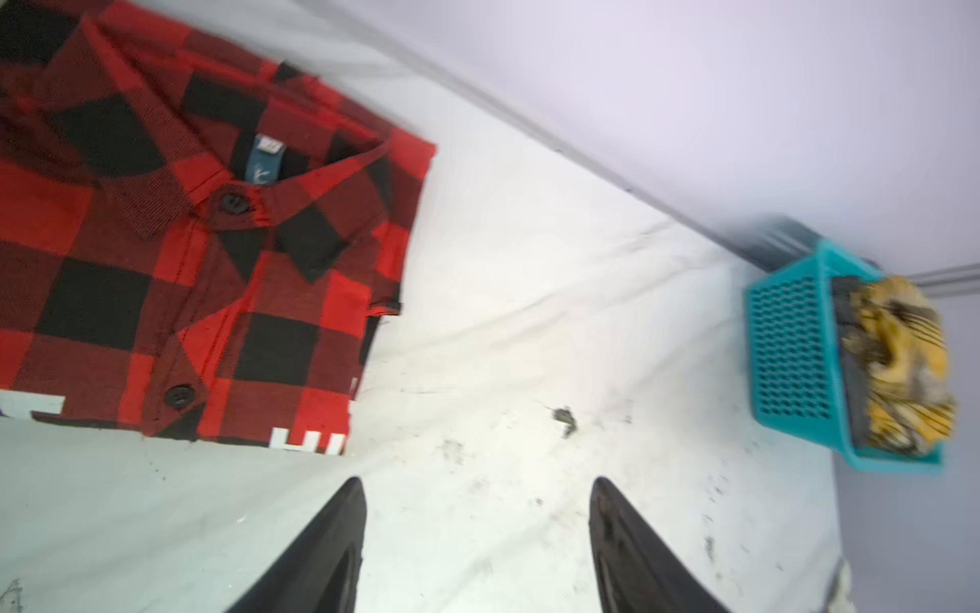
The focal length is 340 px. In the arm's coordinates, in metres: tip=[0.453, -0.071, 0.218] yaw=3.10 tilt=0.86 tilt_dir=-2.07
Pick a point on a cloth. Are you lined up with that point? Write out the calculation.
Cloth: at (199, 292)
Where the gripper would land, going straight down: (362, 444)
Error right in the picture ~ -0.100 m
Error up in the picture ~ 0.079 m
Picture right, in the arm's axes = (cos(yaw), sin(yaw)) = (cos(3.10), sin(3.10)) = (-0.999, 0.042)
Picture up, in the arm's axes = (-sin(yaw), cos(yaw)) = (-0.042, -0.999)
Move = error right * picture right + error up * picture up = -0.100 * (-0.999, 0.042) + 0.079 * (-0.042, -0.999) = (0.097, -0.083) m
New position = tip + move = (0.453, -0.071) + (0.097, -0.083) = (0.550, -0.154) m
Length of the move = sqrt(0.097**2 + (-0.083)**2) = 0.128 m
Lined up (within 0.02 m)? 0.128 >= 0.02, so no
